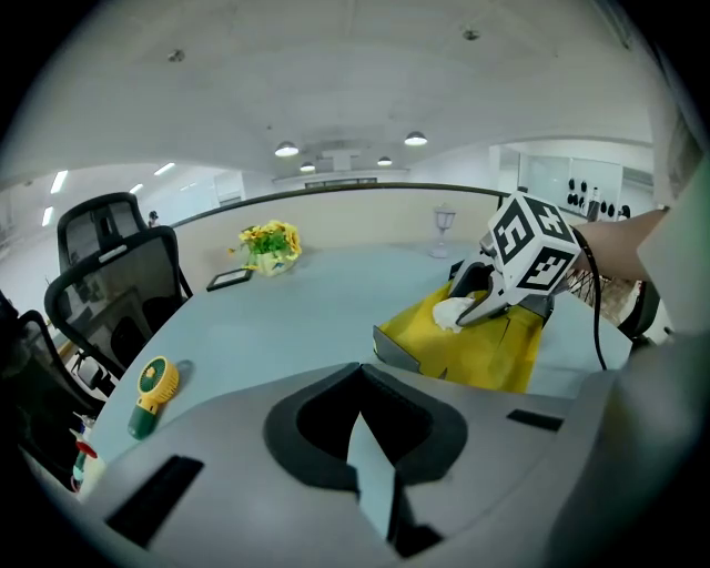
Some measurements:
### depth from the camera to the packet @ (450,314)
258 millimeters from the camera.

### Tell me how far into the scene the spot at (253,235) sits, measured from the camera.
470 millimeters or so.

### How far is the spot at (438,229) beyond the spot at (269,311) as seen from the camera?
215 millimeters.

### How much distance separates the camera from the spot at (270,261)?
It's 475 millimeters away.

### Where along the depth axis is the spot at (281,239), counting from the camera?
It's 488 millimeters away.

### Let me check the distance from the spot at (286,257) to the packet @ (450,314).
Around 473 millimeters, point to point.

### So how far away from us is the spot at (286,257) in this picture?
I'd say 502 millimeters.

